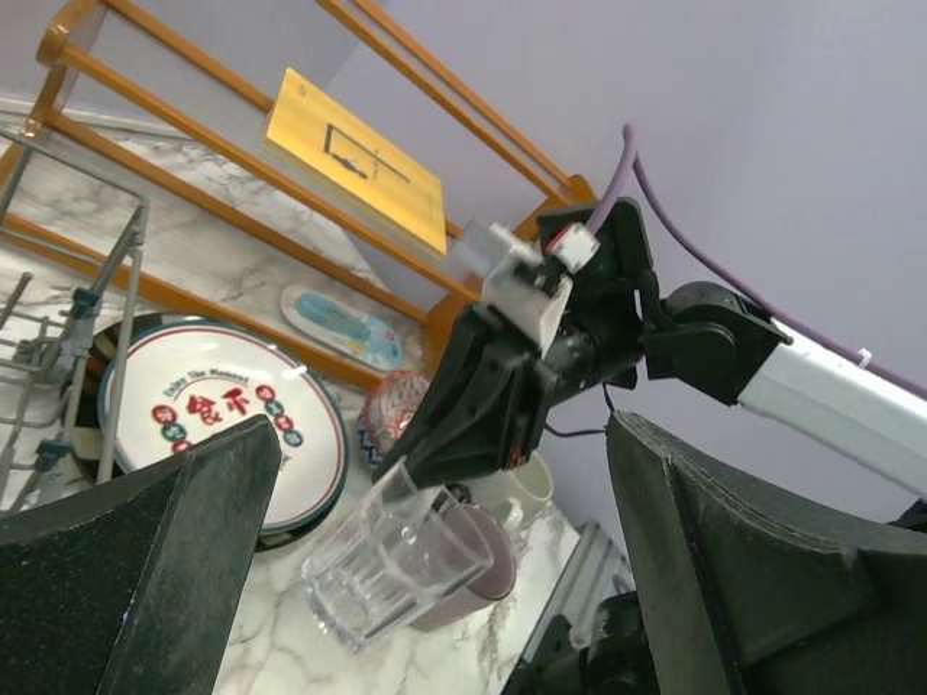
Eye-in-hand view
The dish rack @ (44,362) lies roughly 351 millimeters from the fingertips.
